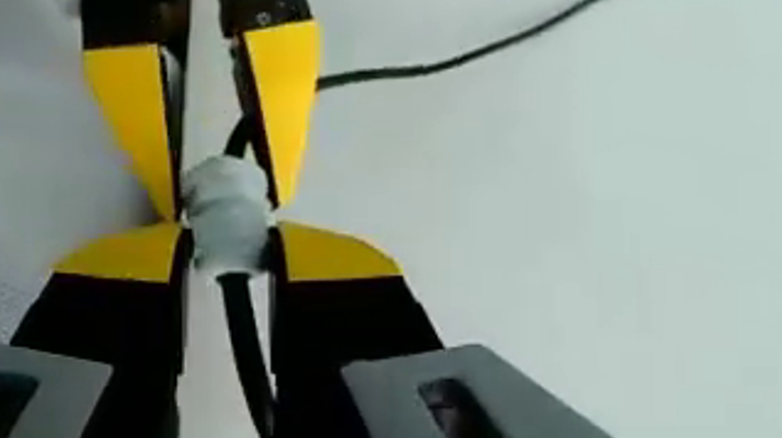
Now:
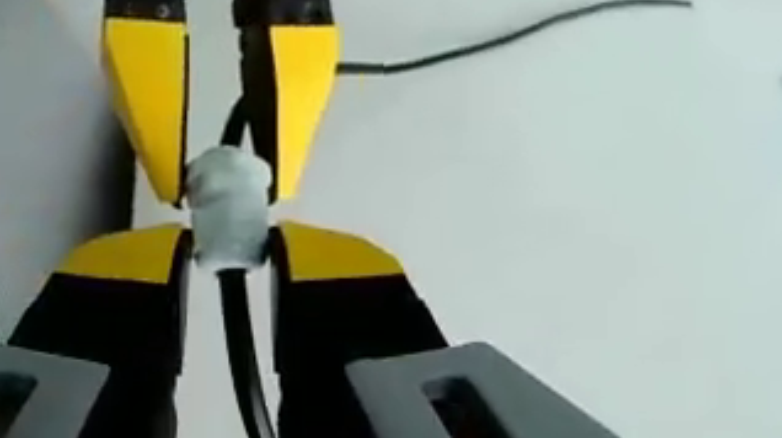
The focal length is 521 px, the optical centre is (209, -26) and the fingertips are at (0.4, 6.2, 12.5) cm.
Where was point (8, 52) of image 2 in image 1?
[52, 90]
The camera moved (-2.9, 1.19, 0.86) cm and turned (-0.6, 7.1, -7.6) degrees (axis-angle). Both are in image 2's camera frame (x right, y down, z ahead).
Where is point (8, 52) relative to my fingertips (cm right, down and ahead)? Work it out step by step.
Same point in image 1: (52, 90)
Lens distortion: small
Corrected for the turn = (52, 90) rotated by (0.6, -7.1, 7.6) degrees = (-36, 63)
Disparity in x = -36 - 8 = -44 px
Pixels from centre = -36 - 209 = -245 px
Depth = (focal length · move right - pixels from centre · move ahead) / disparity = (521 · (-2.9) - (-245) · 0.86) / (-44) = (-1510.9 - (-210.7)) / (-44) = -1300.2 / (-44) = 29.6 cm
Right of the camera ≈ -12.1 cm
Down from the camera ≈ 4.7 cm
Offset = (right, down, depth) - fingertips = (-12.1, 4.7, 29.6) - (0.4, 6.2, 12.5) = (-12.5, -1.5, 17.1) cm
Is that point where the fingertips would close? no
